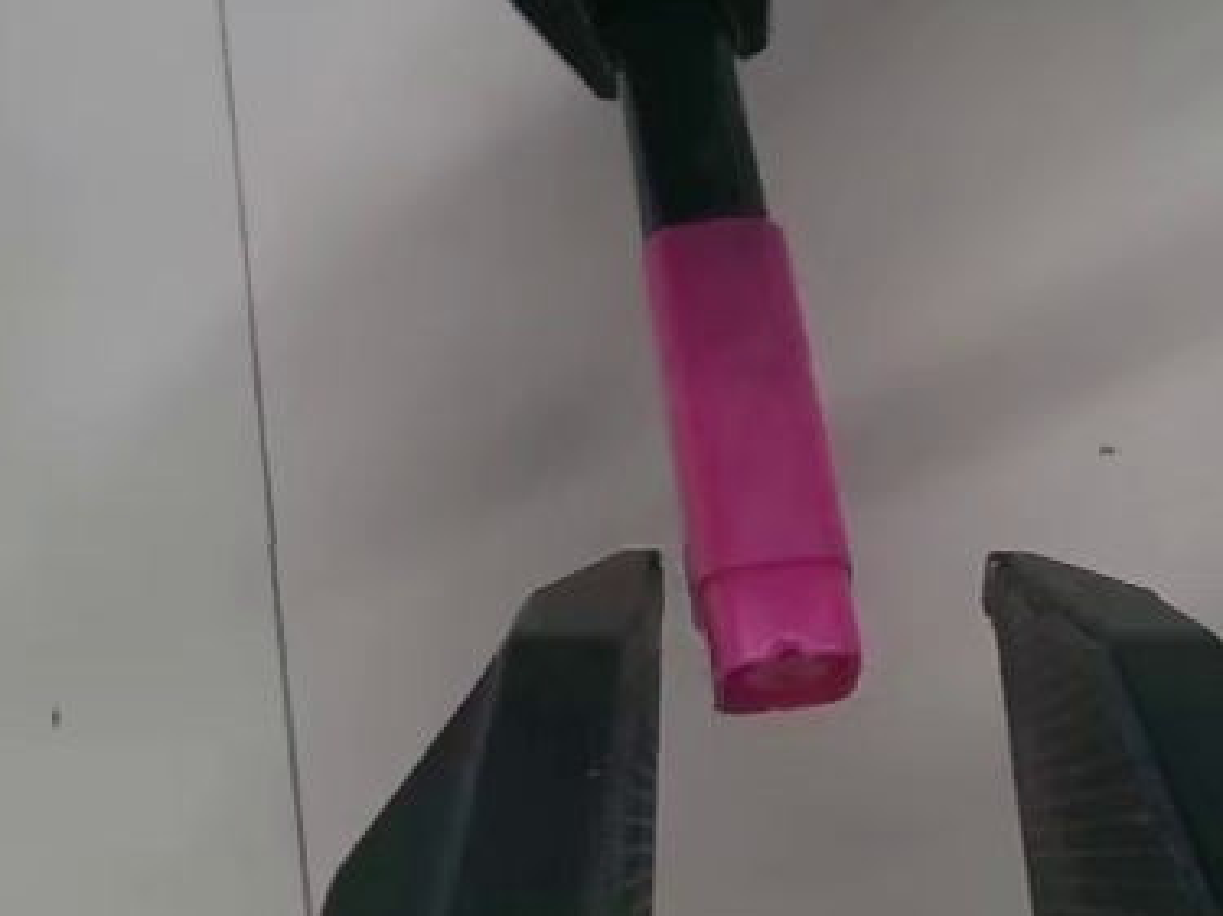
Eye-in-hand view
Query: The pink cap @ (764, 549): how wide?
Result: ~1.2 centimeters.
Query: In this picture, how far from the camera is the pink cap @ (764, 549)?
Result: ~9.7 centimeters.
